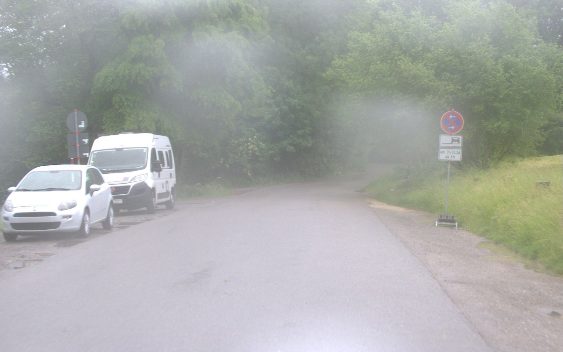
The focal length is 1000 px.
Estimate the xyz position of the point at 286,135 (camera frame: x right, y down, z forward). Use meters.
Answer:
(0.45, -2.42, 66.45)

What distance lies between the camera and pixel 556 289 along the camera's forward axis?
1303 centimetres

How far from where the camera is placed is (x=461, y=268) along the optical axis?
1419 centimetres

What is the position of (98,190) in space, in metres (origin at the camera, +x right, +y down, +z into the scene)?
(-3.74, 0.37, 20.74)

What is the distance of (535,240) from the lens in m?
18.3

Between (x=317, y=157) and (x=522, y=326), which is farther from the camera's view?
(x=317, y=157)

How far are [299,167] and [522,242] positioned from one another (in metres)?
50.5

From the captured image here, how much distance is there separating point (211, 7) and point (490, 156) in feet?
47.9

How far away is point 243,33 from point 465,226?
22766mm

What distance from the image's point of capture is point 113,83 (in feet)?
150

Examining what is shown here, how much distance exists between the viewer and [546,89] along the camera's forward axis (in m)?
37.4

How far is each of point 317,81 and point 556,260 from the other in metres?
57.7

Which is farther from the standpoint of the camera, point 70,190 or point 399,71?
point 399,71

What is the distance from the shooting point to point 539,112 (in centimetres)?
3775

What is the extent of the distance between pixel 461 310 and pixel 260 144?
54.0 m

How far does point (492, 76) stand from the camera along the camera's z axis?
123 ft

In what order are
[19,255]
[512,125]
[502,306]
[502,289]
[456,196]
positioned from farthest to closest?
[512,125]
[456,196]
[19,255]
[502,289]
[502,306]

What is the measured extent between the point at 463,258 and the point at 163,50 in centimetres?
3125

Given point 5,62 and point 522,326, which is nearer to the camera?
point 522,326

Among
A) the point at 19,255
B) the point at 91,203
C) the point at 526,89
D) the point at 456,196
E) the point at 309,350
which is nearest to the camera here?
the point at 309,350

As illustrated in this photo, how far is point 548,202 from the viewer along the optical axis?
19.9 m

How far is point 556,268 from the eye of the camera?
15348 millimetres

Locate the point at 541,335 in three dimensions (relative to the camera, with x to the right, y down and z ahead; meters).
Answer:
(2.36, 1.46, 9.08)
